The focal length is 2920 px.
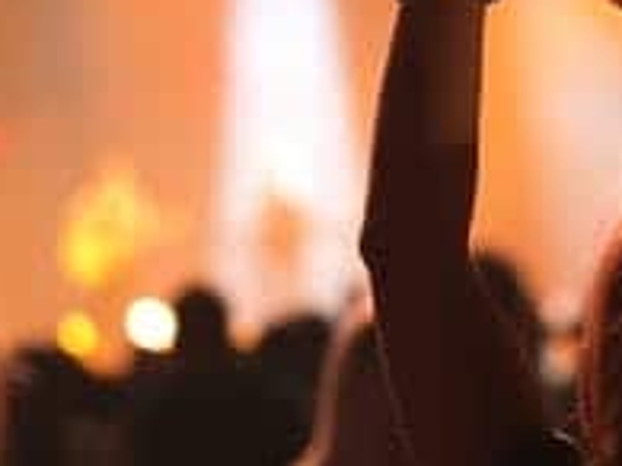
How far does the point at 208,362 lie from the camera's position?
6.09 metres

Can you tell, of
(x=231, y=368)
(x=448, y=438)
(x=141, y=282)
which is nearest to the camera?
(x=448, y=438)

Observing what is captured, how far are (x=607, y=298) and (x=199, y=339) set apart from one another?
439 centimetres

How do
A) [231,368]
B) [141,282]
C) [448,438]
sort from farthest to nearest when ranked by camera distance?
[141,282]
[231,368]
[448,438]

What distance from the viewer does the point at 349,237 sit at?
1425cm

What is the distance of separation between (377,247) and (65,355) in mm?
5392

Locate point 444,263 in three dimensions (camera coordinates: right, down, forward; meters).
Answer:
(0.09, 0.02, 2.00)

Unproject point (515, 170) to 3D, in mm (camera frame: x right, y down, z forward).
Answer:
(982, -299, 14027)

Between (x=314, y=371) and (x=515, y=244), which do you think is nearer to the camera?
(x=314, y=371)

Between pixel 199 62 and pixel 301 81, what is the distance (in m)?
0.50

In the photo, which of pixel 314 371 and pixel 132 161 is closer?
pixel 314 371

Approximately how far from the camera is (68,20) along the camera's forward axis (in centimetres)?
1402

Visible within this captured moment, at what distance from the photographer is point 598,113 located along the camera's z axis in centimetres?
1398

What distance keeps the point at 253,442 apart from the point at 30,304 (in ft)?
26.0

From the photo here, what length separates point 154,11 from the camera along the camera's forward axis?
14.0 meters

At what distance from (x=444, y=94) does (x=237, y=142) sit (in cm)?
1187

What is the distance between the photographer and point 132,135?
1390 centimetres

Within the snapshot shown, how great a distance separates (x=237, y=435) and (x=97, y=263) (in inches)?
306

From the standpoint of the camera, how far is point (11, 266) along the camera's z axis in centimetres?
1371

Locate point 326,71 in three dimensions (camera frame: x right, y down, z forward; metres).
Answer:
(0.08, -0.77, 13.99)

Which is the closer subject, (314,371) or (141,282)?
(314,371)

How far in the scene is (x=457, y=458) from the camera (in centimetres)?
198

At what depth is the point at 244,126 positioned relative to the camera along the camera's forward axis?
13.9 meters
